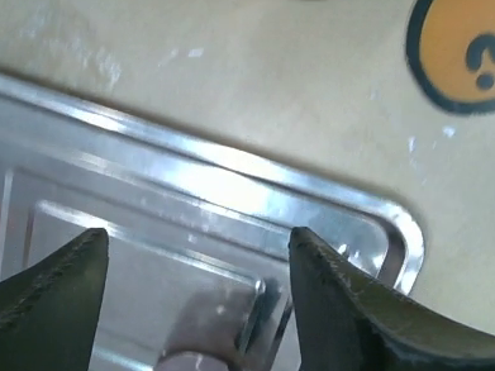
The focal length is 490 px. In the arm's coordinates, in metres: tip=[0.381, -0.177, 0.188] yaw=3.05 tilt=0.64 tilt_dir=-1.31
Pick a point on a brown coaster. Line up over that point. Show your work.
Brown coaster: at (490, 18)
Going straight down, the gripper lands at: (276, 134)
Error right in the picture: about 0.115 m
Error up in the picture: about 0.071 m
Picture right, in the arm's axes = (cos(yaw), sin(yaw)) = (cos(3.05), sin(3.05)) = (-0.996, 0.091)
Picture up, in the arm's axes = (-sin(yaw), cos(yaw)) = (-0.091, -0.996)
Move = error right * picture right + error up * picture up = 0.115 * (-0.996, 0.091) + 0.071 * (-0.091, -0.996) = (-0.121, -0.060) m
Target = tip + move = (0.381, -0.177) + (-0.121, -0.060) = (0.260, -0.237) m
Length of the move = sqrt((-0.121)^2 + (-0.060)^2) = 0.135 m
Lined up before the move (within 0.02 m)? 0.135 >= 0.02, so no
